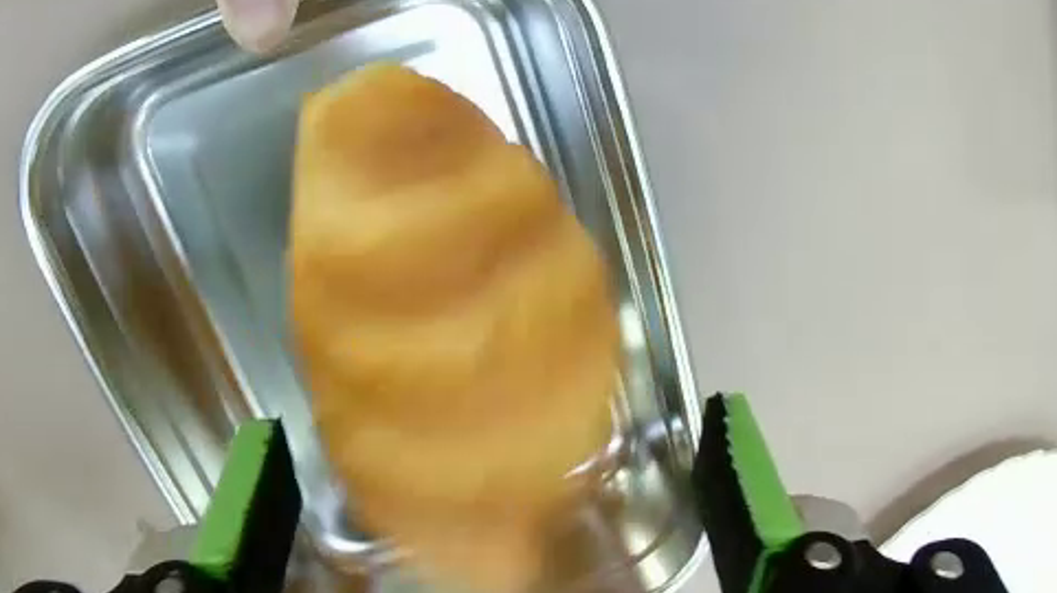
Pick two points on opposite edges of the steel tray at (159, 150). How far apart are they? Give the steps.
Actual size: about 12.8 cm
Edges: (118, 411), (656, 232)
Apparent size = sqrt((656 - 118)^2 + (411 - 232)^2) = 567 px
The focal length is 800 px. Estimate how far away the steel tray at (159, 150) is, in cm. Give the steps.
Depth = focal length * actual size / apparent size = 800 * 12.8 / 567 = 18.1 cm
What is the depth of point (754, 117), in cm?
22.5
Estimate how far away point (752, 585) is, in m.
0.097
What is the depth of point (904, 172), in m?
0.238
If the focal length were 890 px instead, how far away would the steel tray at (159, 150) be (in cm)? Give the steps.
Depth = focal length * actual size / apparent size = 890 * 12.8 / 567 = 20.1 cm
